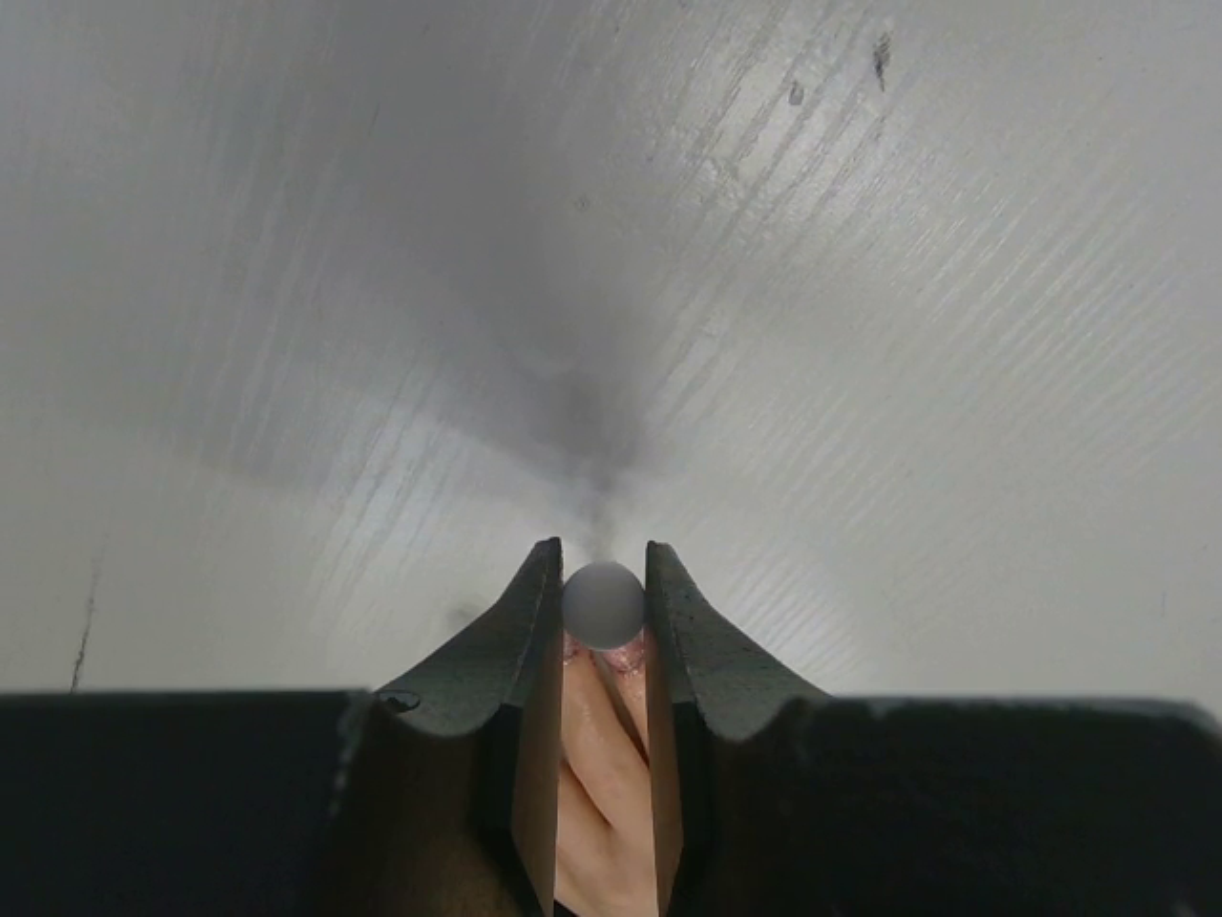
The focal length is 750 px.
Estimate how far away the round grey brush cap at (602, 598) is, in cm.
12.8
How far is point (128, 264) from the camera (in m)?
0.12
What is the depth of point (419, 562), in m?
0.17
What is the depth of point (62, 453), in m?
0.14
